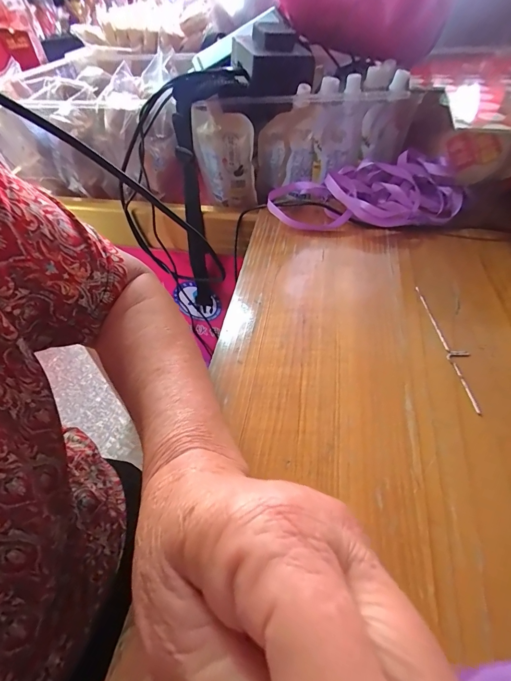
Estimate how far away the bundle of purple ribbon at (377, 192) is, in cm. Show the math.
Edges: (267, 199), (463, 188)
Real size ≈ 22.5 cm
Size in the image = √((463 - 267)² + (199 - 188)²) = 196 px
Focal length ≈ 350 px
Depth = focal length · real size / size in the image = 350 · 22.5 / 196 = 40.2 cm
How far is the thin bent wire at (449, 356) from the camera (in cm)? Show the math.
Edges: (415, 287), (482, 414)
Real size ≈ 10.7 cm
Size in the image = √((482 - 415)² + (414 - 287)²) = 144 px
Depth = focal length · real size / size in the image = 350 · 10.7 / 144 = 26.0 cm
